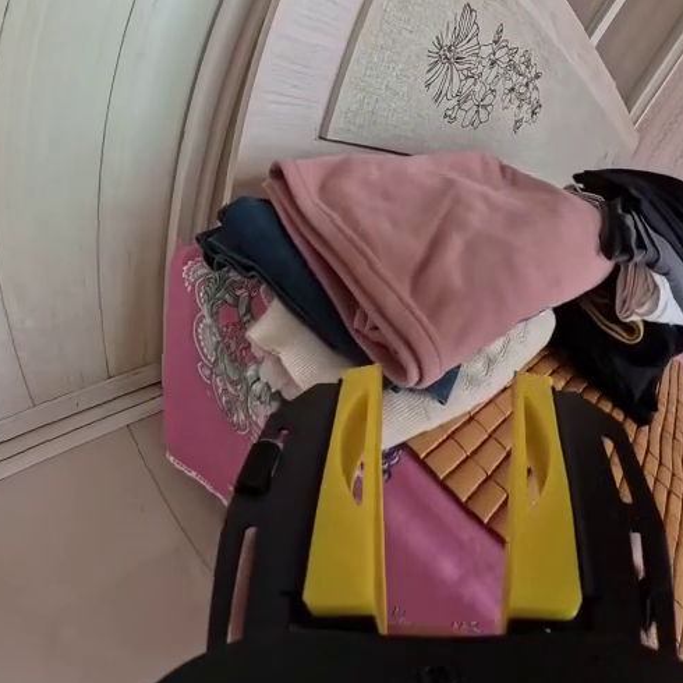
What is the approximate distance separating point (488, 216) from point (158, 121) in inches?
16.72

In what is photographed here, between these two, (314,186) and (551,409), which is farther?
(314,186)

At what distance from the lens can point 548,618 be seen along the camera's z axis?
0.164ft

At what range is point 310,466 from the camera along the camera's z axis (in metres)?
0.09

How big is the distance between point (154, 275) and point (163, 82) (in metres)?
0.29

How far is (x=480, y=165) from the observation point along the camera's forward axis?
1.404ft

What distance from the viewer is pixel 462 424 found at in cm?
34.4

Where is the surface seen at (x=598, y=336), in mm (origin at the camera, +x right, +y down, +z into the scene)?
(320, -10, 419)

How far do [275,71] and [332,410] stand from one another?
0.41 meters

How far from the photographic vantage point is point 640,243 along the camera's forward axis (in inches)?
13.08

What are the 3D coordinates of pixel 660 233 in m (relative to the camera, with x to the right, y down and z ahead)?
(0.361, -0.137, 0.344)

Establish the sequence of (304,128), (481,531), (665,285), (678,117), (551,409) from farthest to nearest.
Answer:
(678,117), (304,128), (665,285), (481,531), (551,409)

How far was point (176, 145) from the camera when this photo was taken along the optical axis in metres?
0.48

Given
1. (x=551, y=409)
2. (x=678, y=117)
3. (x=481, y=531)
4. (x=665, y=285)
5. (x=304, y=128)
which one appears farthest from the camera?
(x=678, y=117)

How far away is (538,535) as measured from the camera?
62 mm

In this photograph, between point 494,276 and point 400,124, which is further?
point 400,124

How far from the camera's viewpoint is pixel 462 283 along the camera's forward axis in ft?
0.94

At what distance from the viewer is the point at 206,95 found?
1.436 feet

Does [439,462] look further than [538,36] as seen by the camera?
No

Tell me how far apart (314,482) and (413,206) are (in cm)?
30.4

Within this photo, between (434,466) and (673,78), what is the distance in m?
1.71

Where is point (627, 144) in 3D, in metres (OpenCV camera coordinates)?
(1.018, -0.785, 1.099)

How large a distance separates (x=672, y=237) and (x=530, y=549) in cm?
49.5
